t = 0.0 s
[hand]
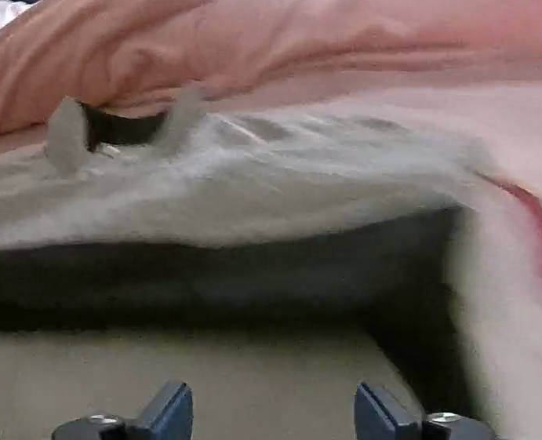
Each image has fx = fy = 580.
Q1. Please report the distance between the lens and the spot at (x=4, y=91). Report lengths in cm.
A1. 75.6 cm.

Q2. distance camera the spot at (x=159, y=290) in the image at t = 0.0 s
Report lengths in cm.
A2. 31.0 cm.

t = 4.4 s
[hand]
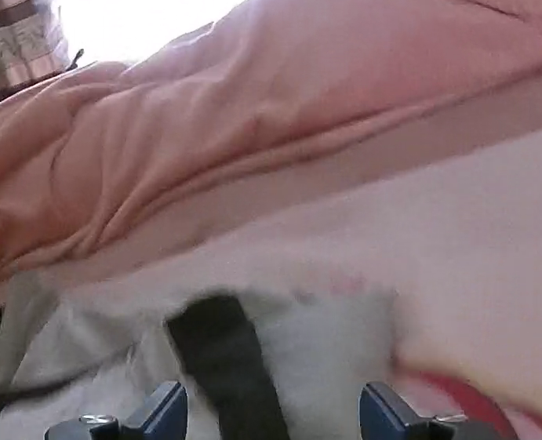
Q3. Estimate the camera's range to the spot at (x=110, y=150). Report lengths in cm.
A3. 62.8 cm.

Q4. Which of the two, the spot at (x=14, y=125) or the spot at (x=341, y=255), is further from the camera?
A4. The spot at (x=14, y=125).

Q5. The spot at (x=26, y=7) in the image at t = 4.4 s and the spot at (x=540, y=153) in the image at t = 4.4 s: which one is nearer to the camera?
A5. The spot at (x=540, y=153) in the image at t = 4.4 s.

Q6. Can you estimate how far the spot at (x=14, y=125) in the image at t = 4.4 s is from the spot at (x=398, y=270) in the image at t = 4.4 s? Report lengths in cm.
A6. 51.2 cm.

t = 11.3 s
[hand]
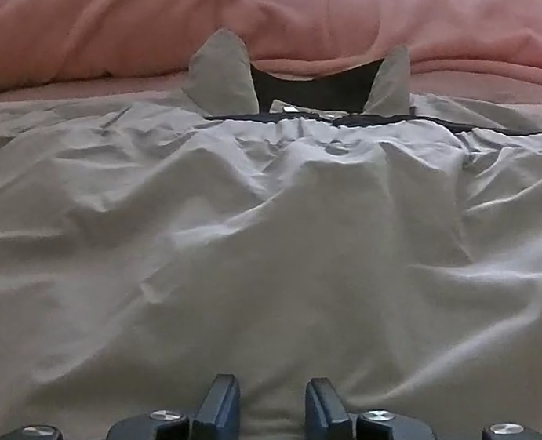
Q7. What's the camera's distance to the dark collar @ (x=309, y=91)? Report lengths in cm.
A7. 45.2 cm.

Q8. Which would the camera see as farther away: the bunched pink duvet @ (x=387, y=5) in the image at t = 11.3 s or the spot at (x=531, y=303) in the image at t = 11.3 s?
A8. The bunched pink duvet @ (x=387, y=5) in the image at t = 11.3 s.

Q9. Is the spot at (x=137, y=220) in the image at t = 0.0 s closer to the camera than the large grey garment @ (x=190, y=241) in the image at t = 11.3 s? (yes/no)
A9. No.

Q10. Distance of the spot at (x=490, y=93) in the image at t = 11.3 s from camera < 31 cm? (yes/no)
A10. No.

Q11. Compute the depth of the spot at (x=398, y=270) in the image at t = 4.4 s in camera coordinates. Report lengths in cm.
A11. 33.0 cm.

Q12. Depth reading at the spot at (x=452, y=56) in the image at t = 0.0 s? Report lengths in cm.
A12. 69.1 cm.

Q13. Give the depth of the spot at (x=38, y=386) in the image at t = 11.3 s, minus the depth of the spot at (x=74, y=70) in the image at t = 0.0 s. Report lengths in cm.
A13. -61.6 cm.

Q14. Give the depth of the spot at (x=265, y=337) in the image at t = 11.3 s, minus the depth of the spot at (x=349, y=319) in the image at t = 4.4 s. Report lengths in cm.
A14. -12.1 cm.

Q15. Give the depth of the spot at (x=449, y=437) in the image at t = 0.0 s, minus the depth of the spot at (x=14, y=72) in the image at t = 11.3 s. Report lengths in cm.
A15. -52.3 cm.

